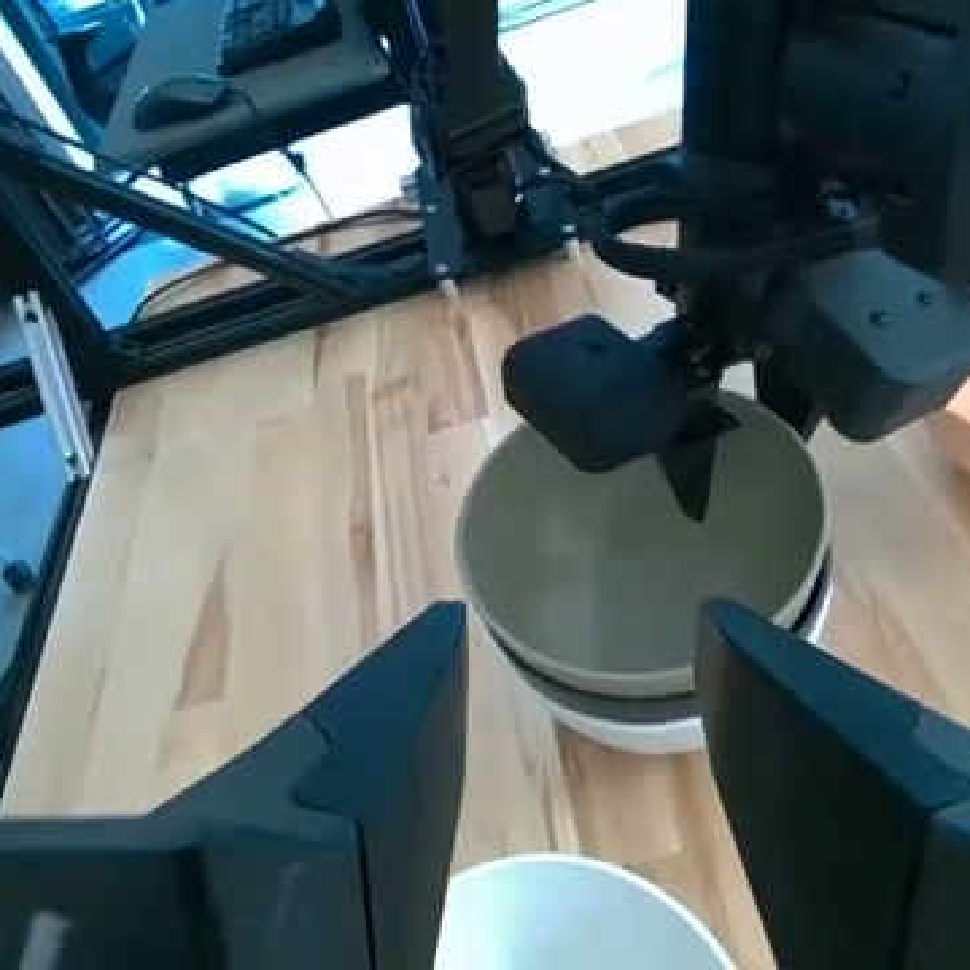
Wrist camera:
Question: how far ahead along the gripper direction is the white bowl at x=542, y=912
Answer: Roughly 15.2 cm ahead of the tips.

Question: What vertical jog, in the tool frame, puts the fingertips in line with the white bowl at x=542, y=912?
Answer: Shift 20.7 cm down.

